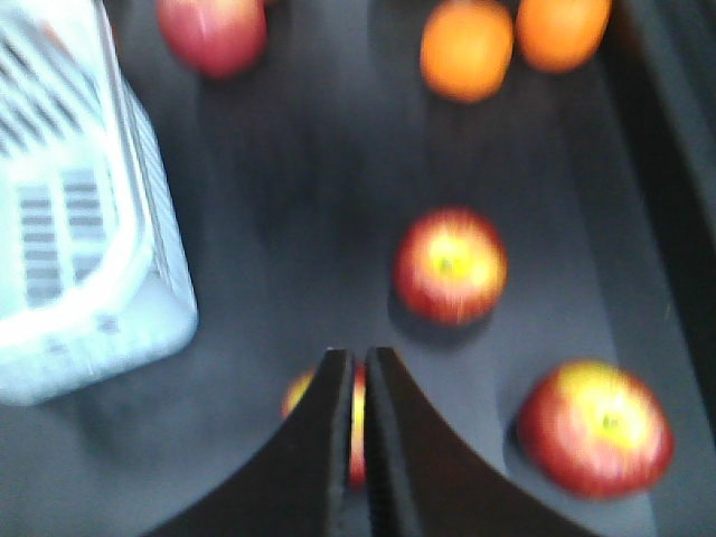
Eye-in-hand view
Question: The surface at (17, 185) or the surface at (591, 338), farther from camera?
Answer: The surface at (17, 185)

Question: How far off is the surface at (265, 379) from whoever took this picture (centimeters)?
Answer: 39.3 centimeters

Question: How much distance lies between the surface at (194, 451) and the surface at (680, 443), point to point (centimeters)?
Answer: 31.3 centimeters

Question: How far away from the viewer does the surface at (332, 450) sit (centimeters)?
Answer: 7.8 centimeters

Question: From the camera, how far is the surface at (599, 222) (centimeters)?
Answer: 41.2 centimeters

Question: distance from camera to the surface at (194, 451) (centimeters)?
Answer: 38.0 centimeters

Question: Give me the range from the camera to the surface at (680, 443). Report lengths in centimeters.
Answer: 34.5 centimeters

